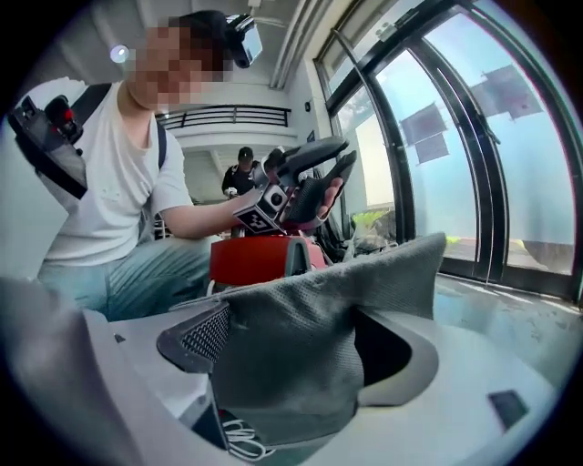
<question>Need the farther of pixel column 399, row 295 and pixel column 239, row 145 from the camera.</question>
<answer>pixel column 239, row 145</answer>
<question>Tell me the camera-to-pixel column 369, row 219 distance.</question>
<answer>~158 centimetres</answer>
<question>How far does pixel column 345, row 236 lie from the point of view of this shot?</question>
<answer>~197 centimetres</answer>
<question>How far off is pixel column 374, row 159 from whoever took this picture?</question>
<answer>~135 centimetres</answer>
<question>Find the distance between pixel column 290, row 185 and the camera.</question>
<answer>~19 centimetres</answer>
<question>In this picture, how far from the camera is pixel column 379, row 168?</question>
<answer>~132 centimetres</answer>
